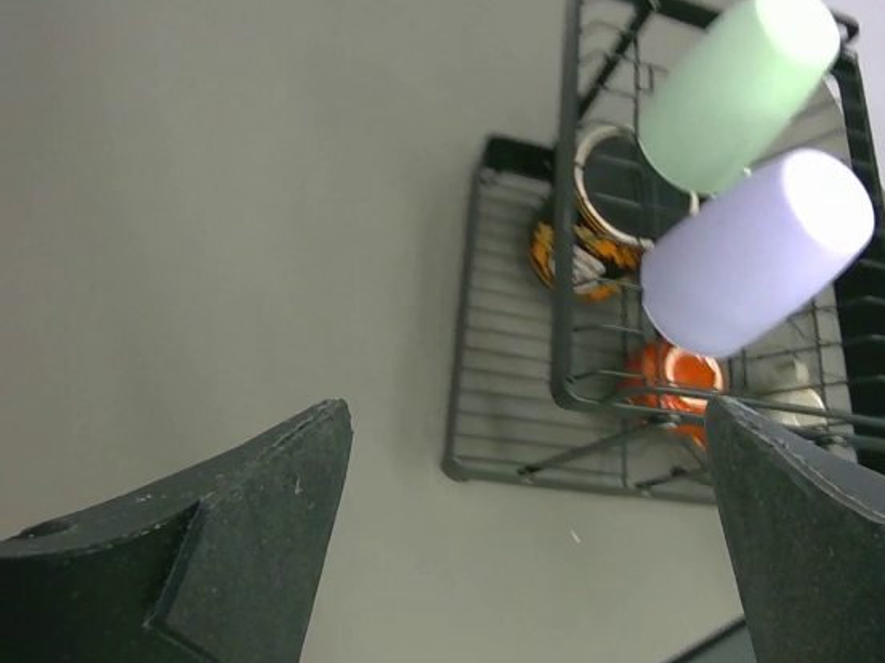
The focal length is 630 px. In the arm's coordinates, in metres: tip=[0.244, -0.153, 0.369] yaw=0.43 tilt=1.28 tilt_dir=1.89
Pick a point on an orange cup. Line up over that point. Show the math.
Orange cup: pixel (661, 364)
Going straight down, the gripper lands at: (372, 533)
Offset right in the image: about 0.200 m
Offset up in the image: about 0.125 m
Image right, in the arm's axes = (cos(yaw), sin(yaw)) = (cos(0.43), sin(0.43)) = (0.909, 0.417)
Image up, in the arm's axes = (-sin(yaw), cos(yaw)) = (-0.417, 0.909)
Move = offset right * image right + offset up * image up = 0.200 * (0.909, 0.417) + 0.125 * (-0.417, 0.909) = (0.130, 0.197) m
Target = tip + move = (0.244, -0.153) + (0.130, 0.197) = (0.374, 0.044) m
Length of the move = sqrt(0.130^2 + 0.197^2) = 0.236 m
Lined up before moving (within 0.02 m)? 0.236 >= 0.02, so no
